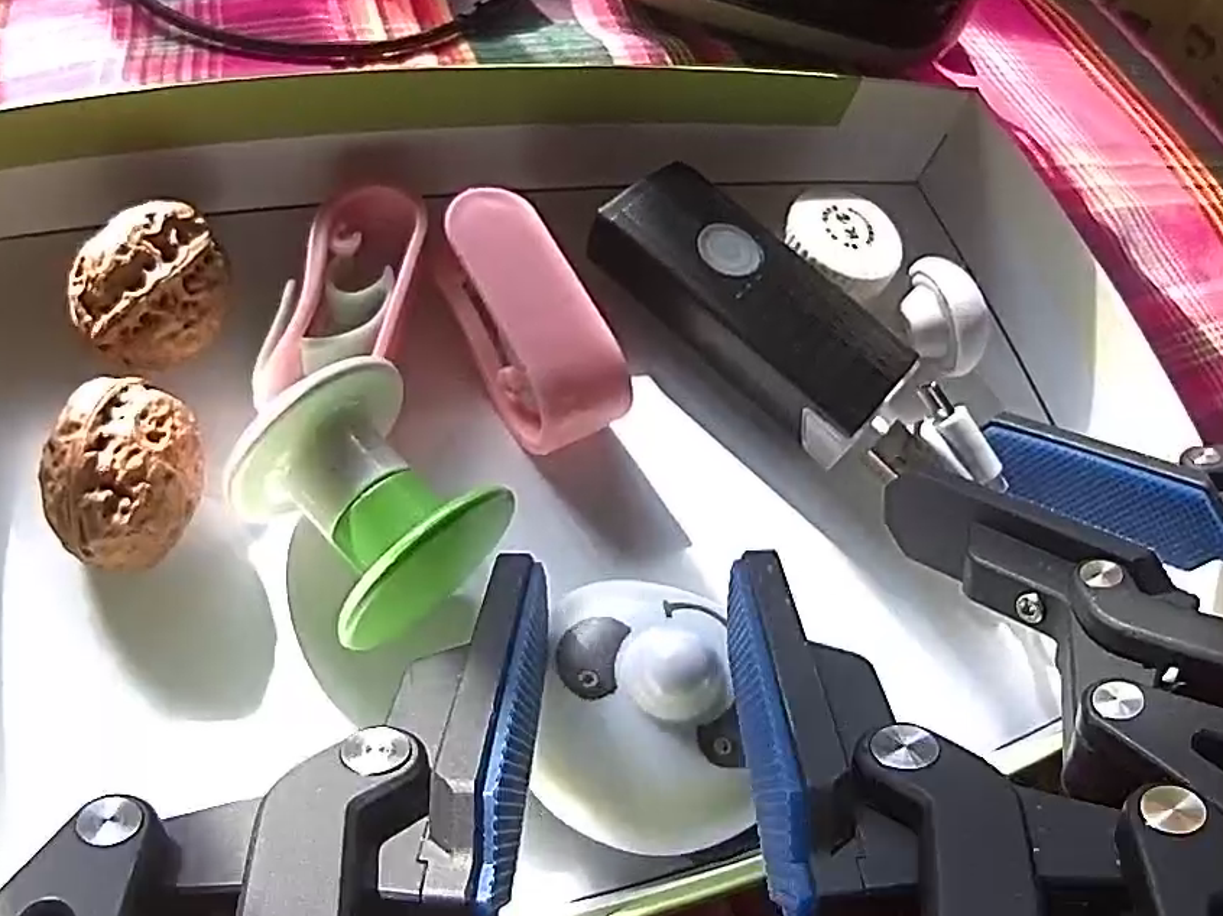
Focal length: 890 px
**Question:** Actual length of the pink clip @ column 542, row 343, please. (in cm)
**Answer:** 4.8

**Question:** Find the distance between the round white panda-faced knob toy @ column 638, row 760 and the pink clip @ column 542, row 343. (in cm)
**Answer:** 7.0

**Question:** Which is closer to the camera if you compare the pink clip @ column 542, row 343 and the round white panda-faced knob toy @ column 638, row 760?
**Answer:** round white panda-faced knob toy

